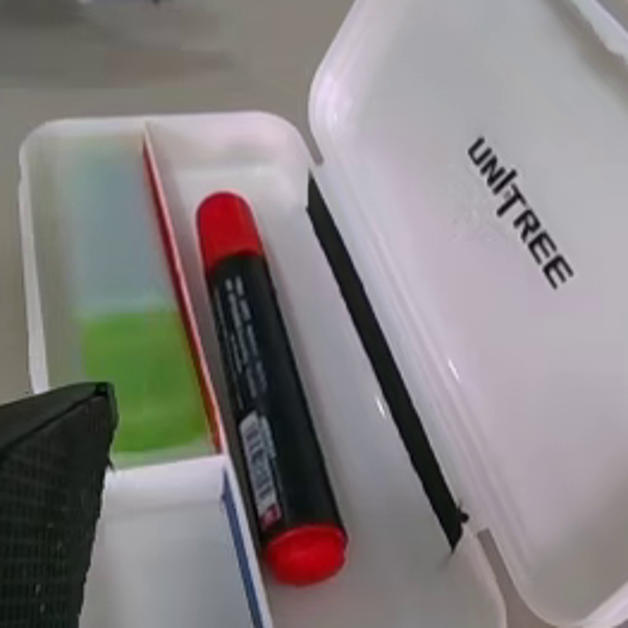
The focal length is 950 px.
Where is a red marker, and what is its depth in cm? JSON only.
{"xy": [294, 512], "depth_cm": 19.2}
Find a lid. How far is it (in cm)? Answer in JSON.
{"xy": [581, 271], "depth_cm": 19.0}
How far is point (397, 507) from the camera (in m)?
0.215
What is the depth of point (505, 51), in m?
0.220
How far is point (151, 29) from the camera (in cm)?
36.5
